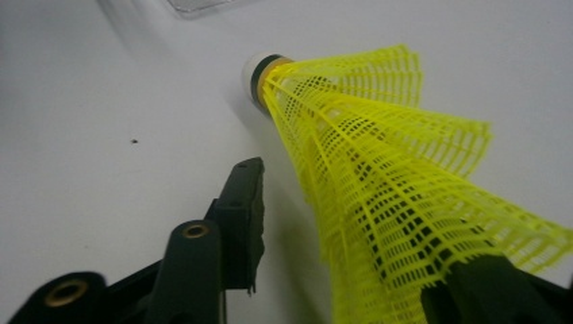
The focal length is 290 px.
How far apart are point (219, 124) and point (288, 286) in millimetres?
84

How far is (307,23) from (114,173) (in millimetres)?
155

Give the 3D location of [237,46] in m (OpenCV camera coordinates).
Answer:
(-0.031, -0.073, 0.185)

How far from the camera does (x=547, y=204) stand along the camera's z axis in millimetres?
132

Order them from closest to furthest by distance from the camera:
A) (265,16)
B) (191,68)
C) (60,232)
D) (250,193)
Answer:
(250,193), (60,232), (191,68), (265,16)

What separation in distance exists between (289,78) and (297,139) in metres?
0.026

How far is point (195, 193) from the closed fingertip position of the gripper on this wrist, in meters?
0.050

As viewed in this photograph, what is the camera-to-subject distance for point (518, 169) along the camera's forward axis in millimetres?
142

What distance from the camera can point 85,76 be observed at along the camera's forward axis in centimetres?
16.4

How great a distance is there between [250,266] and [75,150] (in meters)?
0.113

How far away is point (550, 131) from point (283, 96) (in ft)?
0.500

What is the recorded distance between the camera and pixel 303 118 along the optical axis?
0.315 ft

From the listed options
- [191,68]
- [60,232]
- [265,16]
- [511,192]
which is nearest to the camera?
[60,232]

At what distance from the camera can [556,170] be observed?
0.468ft

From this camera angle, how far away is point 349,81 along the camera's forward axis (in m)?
0.100

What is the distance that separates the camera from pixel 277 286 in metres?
0.107

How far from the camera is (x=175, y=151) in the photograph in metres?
0.138

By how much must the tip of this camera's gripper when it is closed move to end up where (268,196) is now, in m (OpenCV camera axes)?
(-0.016, 0.008, 0.015)

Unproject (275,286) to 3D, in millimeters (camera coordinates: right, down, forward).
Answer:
(-4, 46, 107)

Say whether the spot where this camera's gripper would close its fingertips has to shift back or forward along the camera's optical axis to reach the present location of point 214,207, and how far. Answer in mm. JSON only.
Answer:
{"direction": "back", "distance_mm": 37}

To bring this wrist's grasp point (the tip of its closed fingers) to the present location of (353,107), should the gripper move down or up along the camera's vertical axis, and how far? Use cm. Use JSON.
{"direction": "up", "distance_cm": 2.4}

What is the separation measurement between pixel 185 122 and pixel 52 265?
0.261 feet

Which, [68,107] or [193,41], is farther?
[193,41]

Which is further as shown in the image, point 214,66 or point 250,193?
point 214,66

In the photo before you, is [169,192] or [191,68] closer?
[169,192]

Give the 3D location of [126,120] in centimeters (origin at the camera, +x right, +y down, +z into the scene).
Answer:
(-8.0, -2.1, 14.7)

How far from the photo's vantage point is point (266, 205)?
0.125 meters
